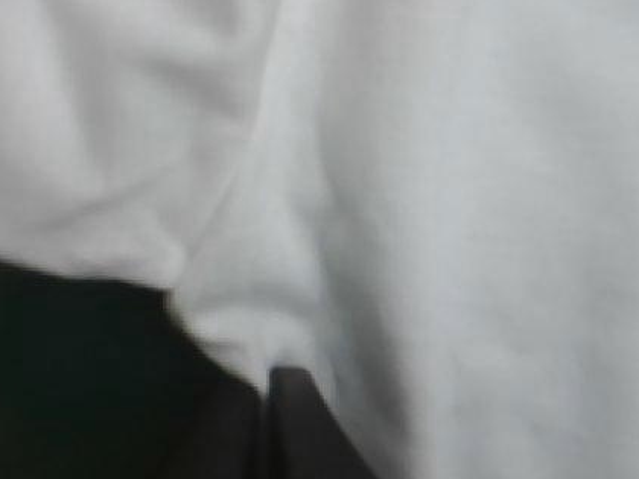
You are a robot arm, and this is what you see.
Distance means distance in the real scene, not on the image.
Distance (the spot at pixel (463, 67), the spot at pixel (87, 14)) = 5.8 centimetres
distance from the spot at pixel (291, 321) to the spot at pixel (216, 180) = 2.6 centimetres
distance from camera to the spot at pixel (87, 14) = 10.3 centimetres
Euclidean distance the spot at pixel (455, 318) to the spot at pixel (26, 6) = 8.1 centimetres
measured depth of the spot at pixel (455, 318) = 12.6 centimetres
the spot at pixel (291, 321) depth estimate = 12.2 centimetres
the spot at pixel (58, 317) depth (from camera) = 11.5 centimetres
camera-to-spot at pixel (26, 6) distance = 10.2 centimetres
